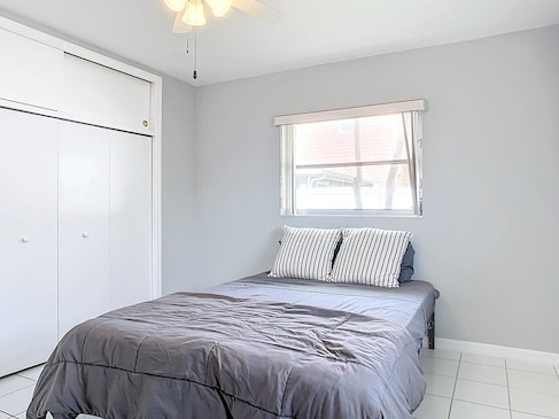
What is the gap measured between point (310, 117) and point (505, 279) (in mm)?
2084

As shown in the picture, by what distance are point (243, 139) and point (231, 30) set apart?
50.4 inches

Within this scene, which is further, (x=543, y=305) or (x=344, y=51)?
(x=344, y=51)

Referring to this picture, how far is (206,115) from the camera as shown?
423 cm

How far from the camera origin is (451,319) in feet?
9.93

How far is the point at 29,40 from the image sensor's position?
9.23 feet

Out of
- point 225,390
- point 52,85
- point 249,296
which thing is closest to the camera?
point 225,390

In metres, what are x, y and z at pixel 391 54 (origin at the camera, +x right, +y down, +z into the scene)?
(0.95, -1.31, 3.21)

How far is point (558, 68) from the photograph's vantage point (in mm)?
2619

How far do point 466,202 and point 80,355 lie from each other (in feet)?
8.80

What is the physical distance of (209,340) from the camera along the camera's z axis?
1.70m

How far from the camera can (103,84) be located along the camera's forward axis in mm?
3383

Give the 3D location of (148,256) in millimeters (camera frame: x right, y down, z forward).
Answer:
(-1231, 440, 3823)

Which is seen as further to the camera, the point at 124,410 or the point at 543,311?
the point at 543,311

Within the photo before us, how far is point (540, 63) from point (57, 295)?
3939 mm

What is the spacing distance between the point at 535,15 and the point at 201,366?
2.95 meters

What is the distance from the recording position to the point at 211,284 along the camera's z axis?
4198 mm

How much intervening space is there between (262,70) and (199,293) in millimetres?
2239

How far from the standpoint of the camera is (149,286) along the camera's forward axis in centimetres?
383

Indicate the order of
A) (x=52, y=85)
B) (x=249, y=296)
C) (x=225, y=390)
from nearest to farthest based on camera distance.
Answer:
(x=225, y=390)
(x=249, y=296)
(x=52, y=85)

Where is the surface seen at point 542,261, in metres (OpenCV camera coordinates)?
(1.89, 0.37, 2.71)

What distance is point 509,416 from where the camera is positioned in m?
2.09
